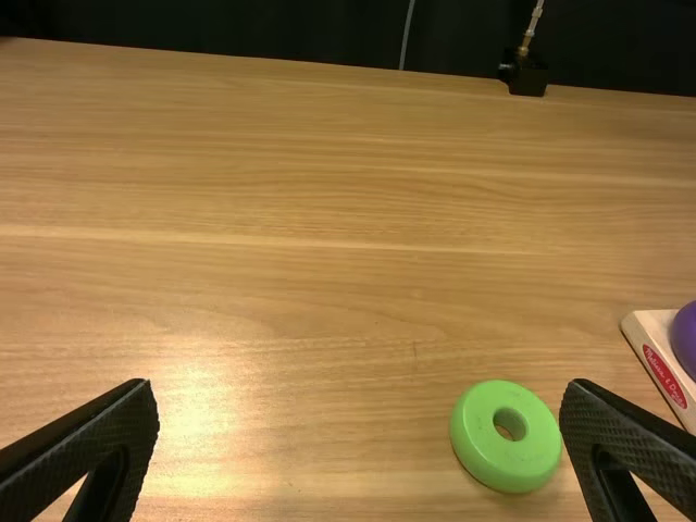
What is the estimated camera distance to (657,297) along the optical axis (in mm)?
304

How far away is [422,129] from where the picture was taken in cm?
45.1

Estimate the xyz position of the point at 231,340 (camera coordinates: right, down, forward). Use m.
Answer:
(-0.069, 0.047, 0.243)

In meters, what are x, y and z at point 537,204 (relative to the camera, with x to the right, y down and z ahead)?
(0.163, -0.047, 0.373)

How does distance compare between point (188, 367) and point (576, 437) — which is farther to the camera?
point (188, 367)

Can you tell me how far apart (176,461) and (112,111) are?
362 mm

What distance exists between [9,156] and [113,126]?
8.6cm

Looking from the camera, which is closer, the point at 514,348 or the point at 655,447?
the point at 655,447

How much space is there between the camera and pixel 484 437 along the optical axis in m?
0.197

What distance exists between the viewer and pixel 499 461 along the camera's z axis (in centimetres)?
18.9

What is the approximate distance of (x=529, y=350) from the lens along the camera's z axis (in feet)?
0.851

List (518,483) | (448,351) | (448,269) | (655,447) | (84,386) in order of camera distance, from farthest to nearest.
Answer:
(448,269), (448,351), (84,386), (518,483), (655,447)

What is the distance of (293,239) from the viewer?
310 mm

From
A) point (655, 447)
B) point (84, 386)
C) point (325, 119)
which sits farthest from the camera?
point (325, 119)

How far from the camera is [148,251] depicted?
286 millimetres

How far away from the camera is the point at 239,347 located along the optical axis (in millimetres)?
241

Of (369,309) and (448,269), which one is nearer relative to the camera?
(369,309)

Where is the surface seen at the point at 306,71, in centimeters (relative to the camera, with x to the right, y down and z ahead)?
(-5.8, -23.7, 53.4)

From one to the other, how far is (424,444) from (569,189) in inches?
11.59

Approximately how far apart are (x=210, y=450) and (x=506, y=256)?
238 mm

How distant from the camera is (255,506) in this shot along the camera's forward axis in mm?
184

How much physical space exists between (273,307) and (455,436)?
0.418 ft

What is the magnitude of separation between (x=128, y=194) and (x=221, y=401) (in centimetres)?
19.7
